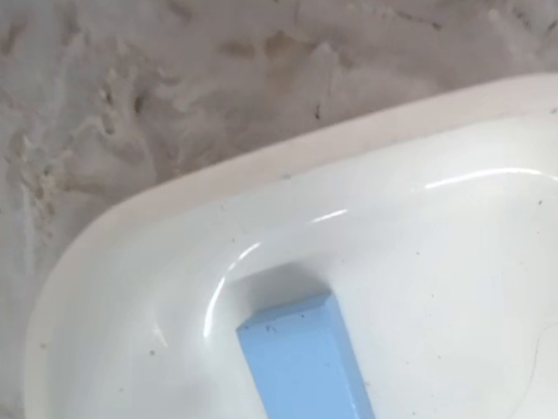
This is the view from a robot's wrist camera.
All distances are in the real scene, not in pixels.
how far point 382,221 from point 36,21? about 4 in
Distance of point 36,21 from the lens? about 8 in
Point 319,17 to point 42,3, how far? about 3 in
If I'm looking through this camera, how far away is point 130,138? about 7 in
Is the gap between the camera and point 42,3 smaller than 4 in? no
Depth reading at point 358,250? about 7 in
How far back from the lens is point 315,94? about 7 in
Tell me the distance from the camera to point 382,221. about 7 in
